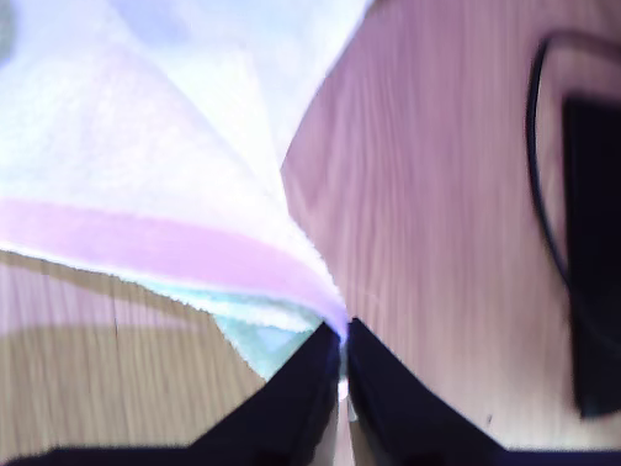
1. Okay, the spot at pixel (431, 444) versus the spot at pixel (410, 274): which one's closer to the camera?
The spot at pixel (431, 444)
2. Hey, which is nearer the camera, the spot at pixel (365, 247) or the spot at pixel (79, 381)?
The spot at pixel (79, 381)
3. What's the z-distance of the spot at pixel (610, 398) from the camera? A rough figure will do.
About 30 centimeters
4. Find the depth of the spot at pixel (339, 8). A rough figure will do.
About 22 centimeters
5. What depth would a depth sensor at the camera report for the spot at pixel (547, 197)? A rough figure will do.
About 29 centimeters
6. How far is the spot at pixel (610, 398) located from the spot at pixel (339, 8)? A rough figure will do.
About 25 centimeters
